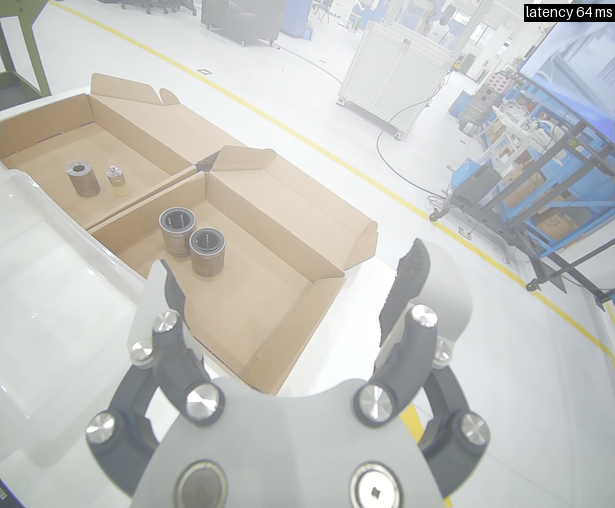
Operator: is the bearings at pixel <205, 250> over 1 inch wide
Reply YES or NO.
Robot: YES
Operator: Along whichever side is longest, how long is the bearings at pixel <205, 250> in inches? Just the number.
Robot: 3.2
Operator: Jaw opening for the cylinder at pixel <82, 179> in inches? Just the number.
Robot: 1.6
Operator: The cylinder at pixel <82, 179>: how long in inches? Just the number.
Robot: 2.4
